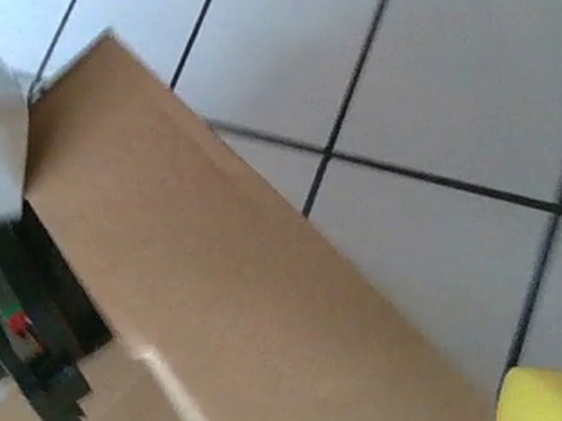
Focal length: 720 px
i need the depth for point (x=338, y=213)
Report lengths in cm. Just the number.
32.8
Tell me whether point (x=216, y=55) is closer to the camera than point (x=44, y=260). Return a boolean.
false
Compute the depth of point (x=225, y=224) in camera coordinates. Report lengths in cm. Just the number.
17.4
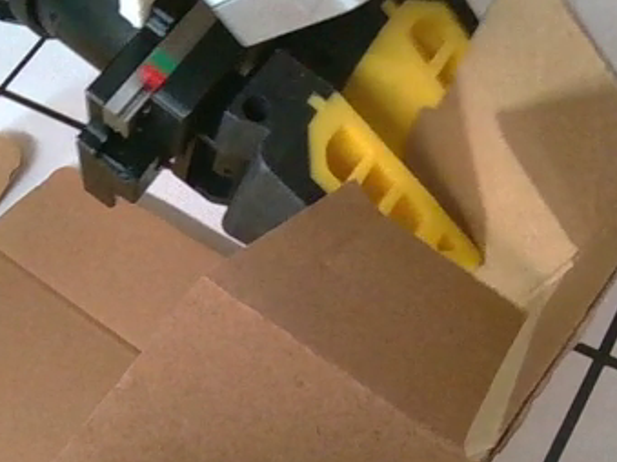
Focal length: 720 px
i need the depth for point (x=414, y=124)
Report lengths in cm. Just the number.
17.9
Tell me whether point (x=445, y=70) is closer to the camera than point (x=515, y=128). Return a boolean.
false
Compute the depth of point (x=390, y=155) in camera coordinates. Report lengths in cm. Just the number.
17.0
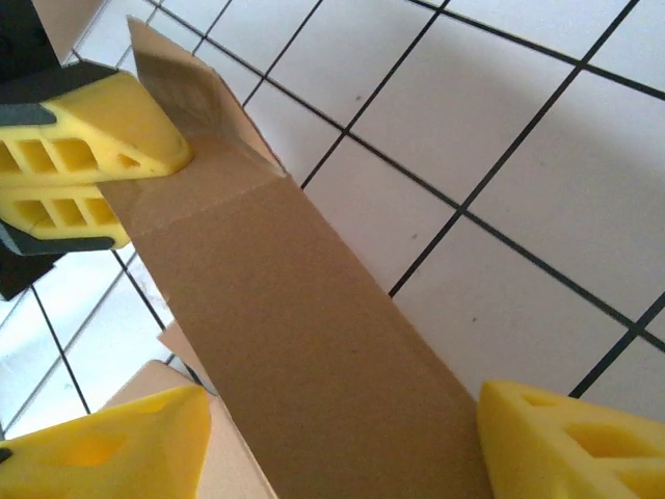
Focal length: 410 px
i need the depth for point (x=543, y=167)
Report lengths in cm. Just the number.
21.8
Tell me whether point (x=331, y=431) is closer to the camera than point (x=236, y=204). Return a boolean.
true
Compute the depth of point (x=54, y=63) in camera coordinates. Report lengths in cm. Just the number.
16.6
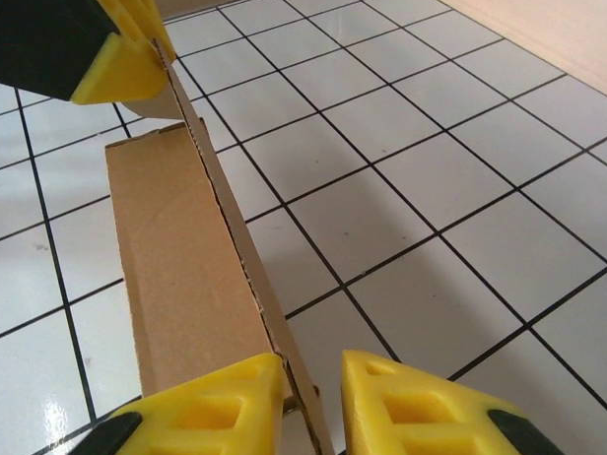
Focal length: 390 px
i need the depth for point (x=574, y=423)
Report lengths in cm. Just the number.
25.2
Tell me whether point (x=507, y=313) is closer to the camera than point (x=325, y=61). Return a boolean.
true
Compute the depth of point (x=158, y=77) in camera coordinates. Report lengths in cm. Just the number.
16.5
